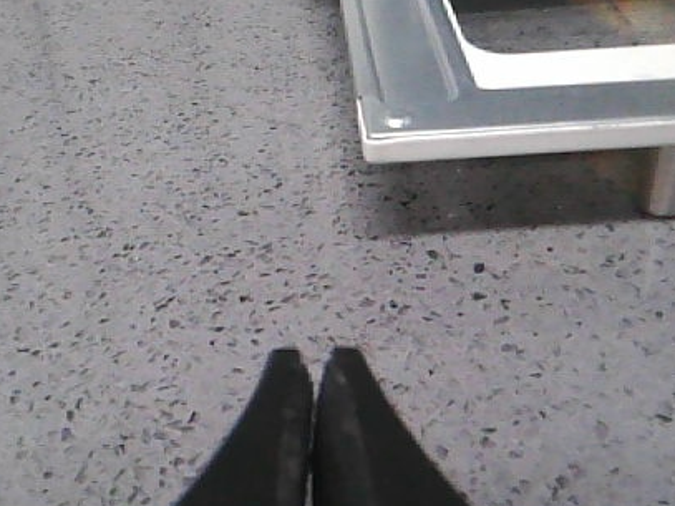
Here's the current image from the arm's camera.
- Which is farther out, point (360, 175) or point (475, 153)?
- point (360, 175)
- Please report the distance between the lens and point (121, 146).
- 25.8 centimeters
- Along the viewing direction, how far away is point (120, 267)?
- 21.3 centimeters
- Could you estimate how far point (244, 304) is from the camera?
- 20.0 centimeters
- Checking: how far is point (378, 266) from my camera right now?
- 20.8 centimeters
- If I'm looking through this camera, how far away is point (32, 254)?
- 21.9 centimeters
